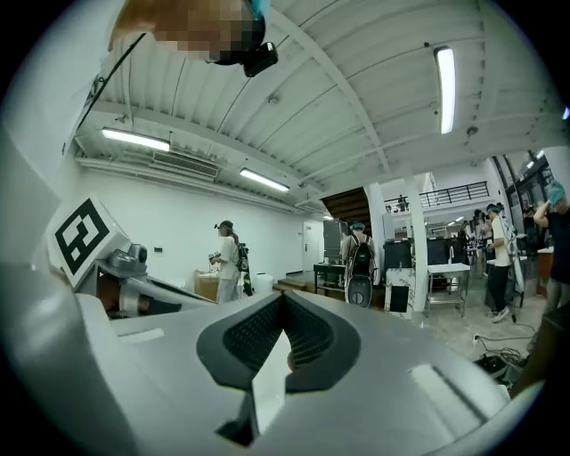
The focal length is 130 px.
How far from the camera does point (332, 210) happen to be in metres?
4.215

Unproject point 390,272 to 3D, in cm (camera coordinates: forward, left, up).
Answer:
(175.1, -169.8, -73.5)

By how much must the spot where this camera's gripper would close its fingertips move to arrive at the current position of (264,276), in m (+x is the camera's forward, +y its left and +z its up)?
(3.278, 0.471, -1.248)

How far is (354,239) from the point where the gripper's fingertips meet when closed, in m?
2.120

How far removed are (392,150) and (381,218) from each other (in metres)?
2.281

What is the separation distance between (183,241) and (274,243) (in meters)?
2.591

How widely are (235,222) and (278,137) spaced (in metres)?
2.407

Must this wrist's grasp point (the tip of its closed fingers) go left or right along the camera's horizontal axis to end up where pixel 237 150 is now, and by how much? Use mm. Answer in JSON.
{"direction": "left", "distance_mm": 717}

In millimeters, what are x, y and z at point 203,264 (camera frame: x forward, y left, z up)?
(2846, 1871, -878)

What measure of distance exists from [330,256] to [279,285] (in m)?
1.704

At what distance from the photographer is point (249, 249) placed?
12.129 feet

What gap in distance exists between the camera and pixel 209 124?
1530 millimetres

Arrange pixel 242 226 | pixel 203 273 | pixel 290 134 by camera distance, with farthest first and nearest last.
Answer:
pixel 242 226, pixel 203 273, pixel 290 134

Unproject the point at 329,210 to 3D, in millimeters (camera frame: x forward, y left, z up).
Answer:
(4280, -1498, 526)

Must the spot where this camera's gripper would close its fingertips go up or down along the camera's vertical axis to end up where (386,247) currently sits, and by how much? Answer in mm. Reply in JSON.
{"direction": "down", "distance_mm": 389}

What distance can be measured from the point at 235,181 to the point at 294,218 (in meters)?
2.565

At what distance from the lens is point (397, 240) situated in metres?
2.304

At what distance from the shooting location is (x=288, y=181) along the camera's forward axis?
328.6 centimetres

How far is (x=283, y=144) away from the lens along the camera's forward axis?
2065mm

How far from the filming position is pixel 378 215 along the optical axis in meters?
3.293

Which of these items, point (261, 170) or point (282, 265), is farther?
point (282, 265)

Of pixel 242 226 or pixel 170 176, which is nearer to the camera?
pixel 170 176

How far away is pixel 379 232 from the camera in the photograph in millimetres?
3099

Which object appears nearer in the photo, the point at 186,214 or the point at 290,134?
the point at 290,134

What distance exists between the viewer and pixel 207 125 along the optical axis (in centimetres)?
153.7

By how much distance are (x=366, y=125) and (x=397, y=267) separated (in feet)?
8.689

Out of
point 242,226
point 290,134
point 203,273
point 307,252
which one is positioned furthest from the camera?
point 307,252
